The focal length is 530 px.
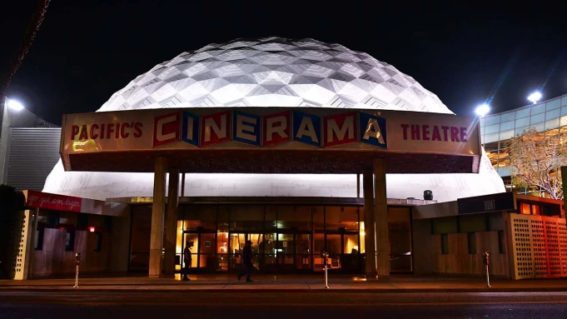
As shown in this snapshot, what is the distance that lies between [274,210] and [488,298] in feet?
44.6

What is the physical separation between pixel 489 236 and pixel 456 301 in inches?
448

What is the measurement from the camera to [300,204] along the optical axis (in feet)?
83.3

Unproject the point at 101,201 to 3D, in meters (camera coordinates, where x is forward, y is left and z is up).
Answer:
(25.47, 8.78, -2.01)

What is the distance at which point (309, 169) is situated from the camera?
23.5 metres

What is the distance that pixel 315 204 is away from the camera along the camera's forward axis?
2525cm

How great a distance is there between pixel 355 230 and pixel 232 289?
11306 mm

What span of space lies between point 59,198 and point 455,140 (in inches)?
644

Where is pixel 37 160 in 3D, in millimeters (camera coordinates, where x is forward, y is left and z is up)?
(40375, 18829, -64)

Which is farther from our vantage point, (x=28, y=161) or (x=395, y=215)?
(x=28, y=161)

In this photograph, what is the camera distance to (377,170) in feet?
66.8

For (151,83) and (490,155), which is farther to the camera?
(490,155)

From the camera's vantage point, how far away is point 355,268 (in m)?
25.6

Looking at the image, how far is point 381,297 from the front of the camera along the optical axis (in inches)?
535

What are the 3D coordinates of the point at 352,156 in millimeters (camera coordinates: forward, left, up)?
(20016, -2626, 127)

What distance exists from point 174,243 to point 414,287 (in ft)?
37.2

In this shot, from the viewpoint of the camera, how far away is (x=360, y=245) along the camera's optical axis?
2572cm

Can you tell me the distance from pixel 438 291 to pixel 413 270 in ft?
36.1

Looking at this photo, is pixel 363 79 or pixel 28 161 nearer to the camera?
pixel 363 79

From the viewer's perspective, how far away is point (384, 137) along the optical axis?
19078 millimetres

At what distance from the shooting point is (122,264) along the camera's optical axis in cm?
2675

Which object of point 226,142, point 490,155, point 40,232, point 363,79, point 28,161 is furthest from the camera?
point 490,155

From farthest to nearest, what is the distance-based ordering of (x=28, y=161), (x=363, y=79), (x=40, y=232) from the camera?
(x=28, y=161) → (x=363, y=79) → (x=40, y=232)
